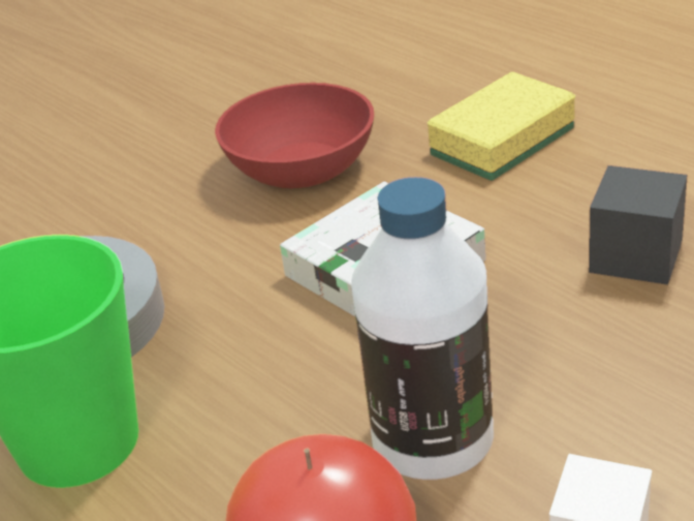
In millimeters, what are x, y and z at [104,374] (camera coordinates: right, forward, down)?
(-116, 555, 55)

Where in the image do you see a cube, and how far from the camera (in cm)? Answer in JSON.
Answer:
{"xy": [636, 223], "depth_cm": 65.1}

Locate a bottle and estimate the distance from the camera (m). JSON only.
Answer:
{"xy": [423, 336], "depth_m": 0.512}

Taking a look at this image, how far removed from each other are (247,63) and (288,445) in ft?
1.746

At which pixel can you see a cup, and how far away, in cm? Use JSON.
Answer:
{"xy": [56, 379], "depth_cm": 53.6}

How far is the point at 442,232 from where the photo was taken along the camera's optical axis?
510mm

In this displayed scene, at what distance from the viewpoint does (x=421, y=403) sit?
0.536 m

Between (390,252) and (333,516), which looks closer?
(333,516)

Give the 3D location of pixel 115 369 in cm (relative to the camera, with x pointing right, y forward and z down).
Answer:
(-11.2, 56.2, 5.3)

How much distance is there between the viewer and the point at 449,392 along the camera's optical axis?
21.02 inches

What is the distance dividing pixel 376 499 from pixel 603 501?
10.2 cm

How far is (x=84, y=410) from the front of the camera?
0.557 meters

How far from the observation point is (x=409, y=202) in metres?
0.502

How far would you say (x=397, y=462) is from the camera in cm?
56.7

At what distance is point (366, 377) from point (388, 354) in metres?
0.034

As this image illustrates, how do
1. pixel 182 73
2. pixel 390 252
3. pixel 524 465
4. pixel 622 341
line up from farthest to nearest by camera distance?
pixel 182 73 > pixel 622 341 > pixel 524 465 > pixel 390 252

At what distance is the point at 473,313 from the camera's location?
51.8 centimetres

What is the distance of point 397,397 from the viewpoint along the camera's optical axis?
0.539 metres

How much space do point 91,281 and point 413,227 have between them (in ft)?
0.619

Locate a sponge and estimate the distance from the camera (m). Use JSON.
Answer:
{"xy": [501, 125], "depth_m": 0.780}
